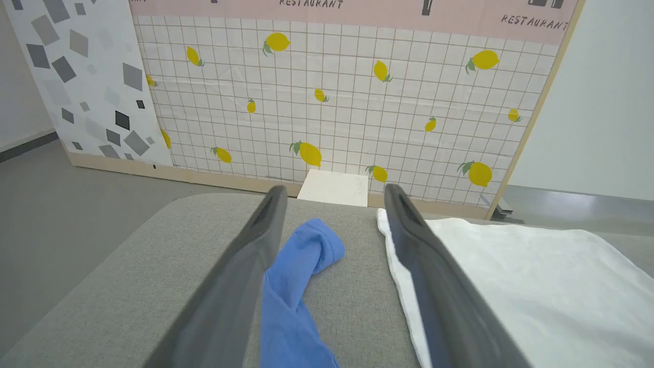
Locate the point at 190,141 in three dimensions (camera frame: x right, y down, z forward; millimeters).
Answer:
(-521, -133, 973)

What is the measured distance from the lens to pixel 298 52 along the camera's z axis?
75.5 cm

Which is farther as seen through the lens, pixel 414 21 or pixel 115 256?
pixel 414 21

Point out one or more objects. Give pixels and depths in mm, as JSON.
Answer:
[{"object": "lemon-patterned panel", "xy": [332, 101], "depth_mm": 816}]

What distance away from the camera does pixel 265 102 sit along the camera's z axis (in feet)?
2.784

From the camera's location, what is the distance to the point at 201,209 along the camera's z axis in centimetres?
40.3

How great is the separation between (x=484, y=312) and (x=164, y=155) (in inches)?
47.16

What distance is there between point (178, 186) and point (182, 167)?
0.094m

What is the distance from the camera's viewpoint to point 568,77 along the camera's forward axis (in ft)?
2.713

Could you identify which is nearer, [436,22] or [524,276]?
[524,276]

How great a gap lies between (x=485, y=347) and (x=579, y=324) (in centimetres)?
30.0

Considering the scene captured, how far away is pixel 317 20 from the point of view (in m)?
0.707

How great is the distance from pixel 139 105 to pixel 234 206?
807 millimetres

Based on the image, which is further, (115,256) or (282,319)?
(115,256)

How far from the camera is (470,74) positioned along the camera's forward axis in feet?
2.350

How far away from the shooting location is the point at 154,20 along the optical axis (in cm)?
76.5

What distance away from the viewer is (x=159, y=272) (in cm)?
28.8

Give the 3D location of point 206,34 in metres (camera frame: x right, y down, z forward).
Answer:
(-0.365, -0.435, 0.766)
